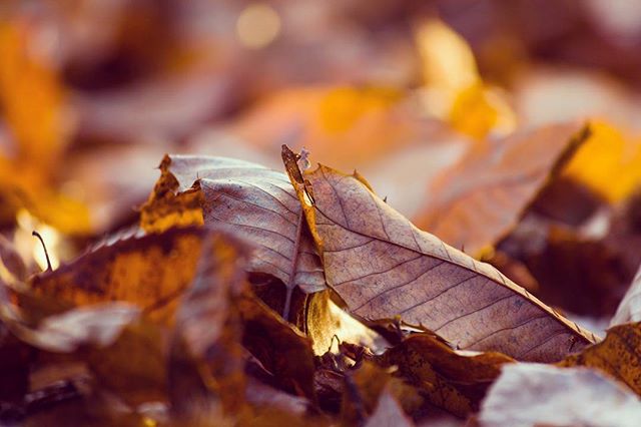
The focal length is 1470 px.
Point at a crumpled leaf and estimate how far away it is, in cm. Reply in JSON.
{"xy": [422, 276], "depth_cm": 30.4}
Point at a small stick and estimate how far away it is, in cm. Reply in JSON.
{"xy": [44, 249], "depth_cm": 29.3}
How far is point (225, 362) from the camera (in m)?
0.253
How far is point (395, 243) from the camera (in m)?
0.304
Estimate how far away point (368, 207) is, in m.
0.305
